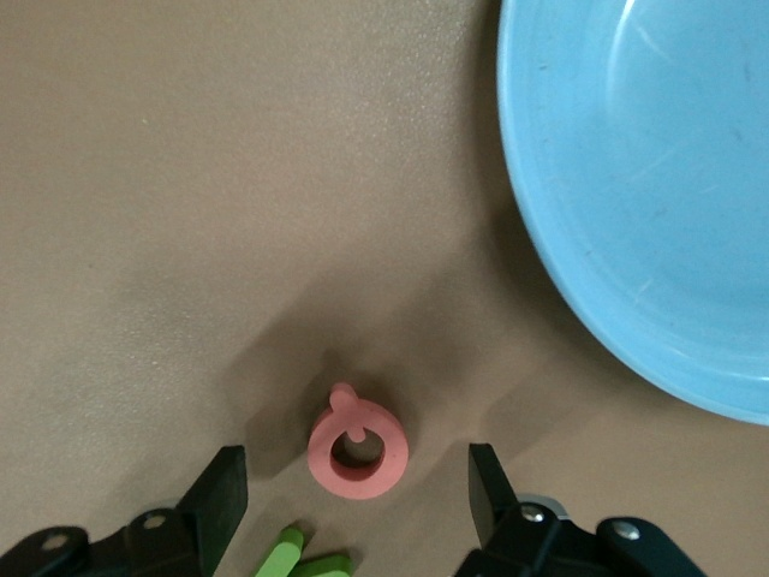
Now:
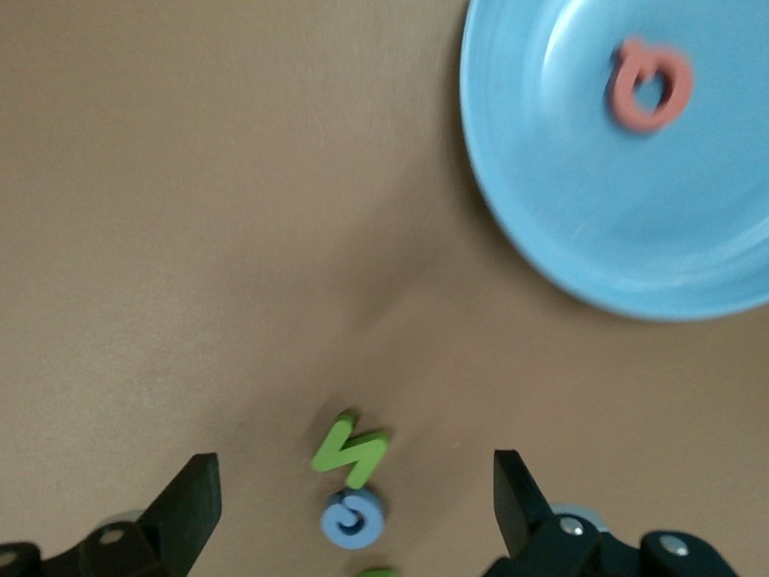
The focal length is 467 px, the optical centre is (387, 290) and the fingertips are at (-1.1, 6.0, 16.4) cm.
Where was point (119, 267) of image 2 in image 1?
out of view
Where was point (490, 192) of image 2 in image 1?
[531, 210]
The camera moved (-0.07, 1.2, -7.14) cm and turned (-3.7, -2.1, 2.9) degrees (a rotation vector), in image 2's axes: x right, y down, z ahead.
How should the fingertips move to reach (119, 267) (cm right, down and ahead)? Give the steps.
In image 1: out of view, so can't triangulate
Estimated depth ≈ 21.8 cm
Right of the camera = (x − centre x) × depth / focal length = (119 − 387) × 21.8 / 467 = -12.5 cm
Down from the camera = (y − centre y) × depth / focal length = (267 − 290) × 21.8 / 467 = -1.1 cm
Offset = (right, down, depth) − fingertips = (-12.5, -1.1, 21.8) − (-1.1, 6.0, 16.4) = (-11.4, -7.1, 5.4) cm
Would closing now pinch that exact spot? no
